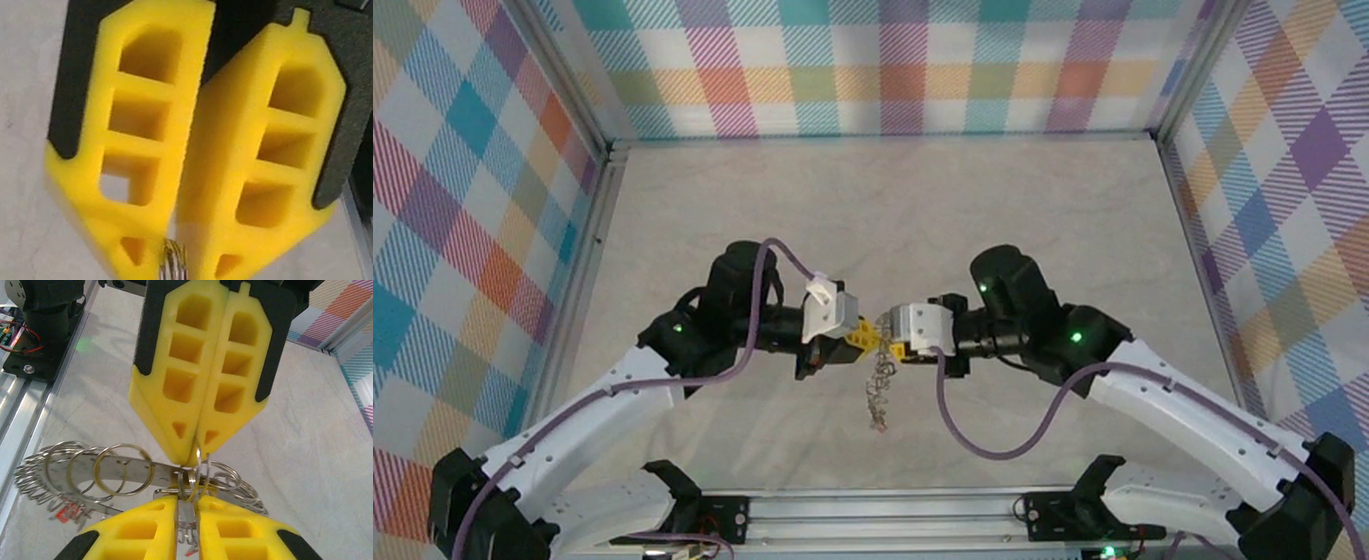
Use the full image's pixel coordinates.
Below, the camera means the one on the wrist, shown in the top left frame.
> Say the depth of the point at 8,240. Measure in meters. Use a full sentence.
The distance between the lens and the point at 8,240 is 0.403m.
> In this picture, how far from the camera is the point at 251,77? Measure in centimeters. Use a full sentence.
The camera is separated from the point at 251,77 by 10.0cm.
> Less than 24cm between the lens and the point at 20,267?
No.
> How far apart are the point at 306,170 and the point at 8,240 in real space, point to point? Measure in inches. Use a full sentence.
The estimated distance from the point at 8,240 to the point at 306,170 is 13.8in.
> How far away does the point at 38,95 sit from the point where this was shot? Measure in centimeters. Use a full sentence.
From where the picture was taken, the point at 38,95 is about 52.9cm away.
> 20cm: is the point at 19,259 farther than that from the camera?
Yes.
